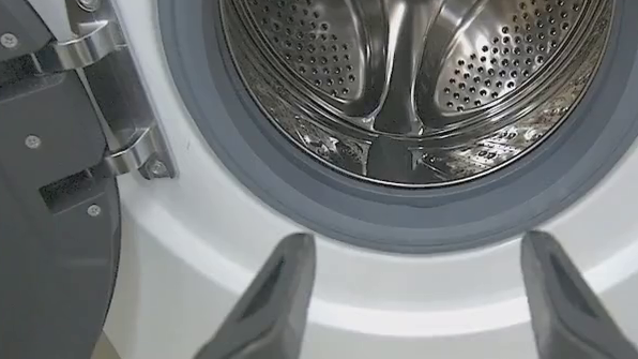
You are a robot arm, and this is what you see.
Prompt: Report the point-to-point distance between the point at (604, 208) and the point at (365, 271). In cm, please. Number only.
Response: 20.7

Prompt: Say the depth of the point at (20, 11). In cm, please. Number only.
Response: 32.5

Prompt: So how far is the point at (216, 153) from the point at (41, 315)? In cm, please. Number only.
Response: 15.4

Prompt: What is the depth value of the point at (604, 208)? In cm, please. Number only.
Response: 38.4

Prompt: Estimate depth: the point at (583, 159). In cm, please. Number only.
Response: 36.6

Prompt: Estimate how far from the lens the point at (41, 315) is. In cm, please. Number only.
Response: 37.2

